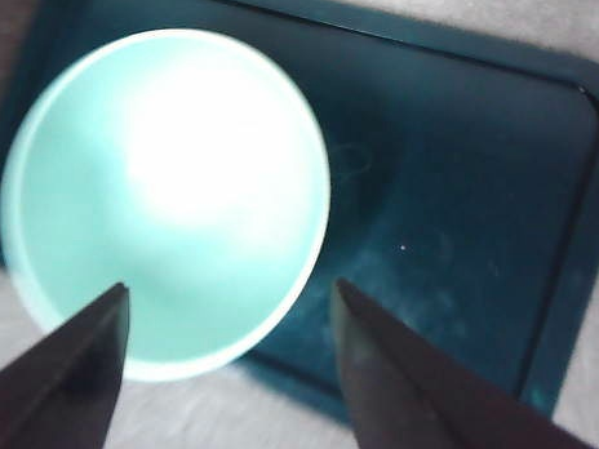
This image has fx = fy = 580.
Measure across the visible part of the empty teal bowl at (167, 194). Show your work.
Actual span: about 12.1 cm
Edges: (25, 119), (307, 279)
Apparent span = sqrt((307 - 25)^2 + (279 - 119)^2) = 324 px
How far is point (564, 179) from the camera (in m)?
0.221
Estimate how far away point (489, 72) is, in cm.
23.4
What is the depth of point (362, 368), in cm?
9.9
